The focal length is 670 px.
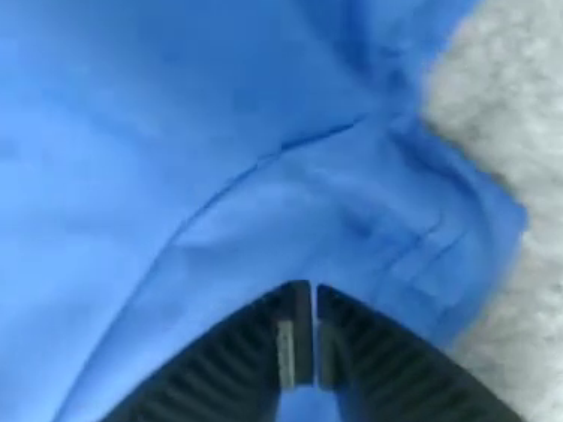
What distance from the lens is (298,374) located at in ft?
0.40

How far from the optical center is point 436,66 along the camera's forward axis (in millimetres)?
148

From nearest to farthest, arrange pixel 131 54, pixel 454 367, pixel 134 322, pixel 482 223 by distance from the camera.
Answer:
1. pixel 454 367
2. pixel 131 54
3. pixel 482 223
4. pixel 134 322

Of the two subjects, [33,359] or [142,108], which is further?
[33,359]

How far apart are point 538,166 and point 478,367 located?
7.2cm

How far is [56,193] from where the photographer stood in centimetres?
16.8

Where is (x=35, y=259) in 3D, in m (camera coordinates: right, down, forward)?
(-0.062, 0.012, 0.180)

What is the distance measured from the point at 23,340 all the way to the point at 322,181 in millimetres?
97

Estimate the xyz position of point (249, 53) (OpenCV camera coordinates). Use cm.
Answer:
(-0.7, -3.4, 14.7)

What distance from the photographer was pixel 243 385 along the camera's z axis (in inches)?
4.16

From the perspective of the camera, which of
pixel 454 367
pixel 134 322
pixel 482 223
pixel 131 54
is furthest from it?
pixel 134 322

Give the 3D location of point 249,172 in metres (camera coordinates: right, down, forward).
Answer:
(-0.008, -0.009, 0.165)

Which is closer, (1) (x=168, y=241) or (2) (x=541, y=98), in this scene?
(2) (x=541, y=98)

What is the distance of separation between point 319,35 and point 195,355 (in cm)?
7.3

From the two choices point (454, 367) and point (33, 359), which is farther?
point (33, 359)

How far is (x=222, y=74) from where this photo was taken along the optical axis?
150mm

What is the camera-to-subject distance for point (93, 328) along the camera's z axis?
0.19 meters

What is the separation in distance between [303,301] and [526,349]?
0.10m

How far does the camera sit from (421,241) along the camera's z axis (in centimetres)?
17.2

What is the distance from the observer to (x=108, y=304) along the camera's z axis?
18.9cm

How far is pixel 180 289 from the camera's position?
18.5 cm

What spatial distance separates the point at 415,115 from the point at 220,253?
62 millimetres
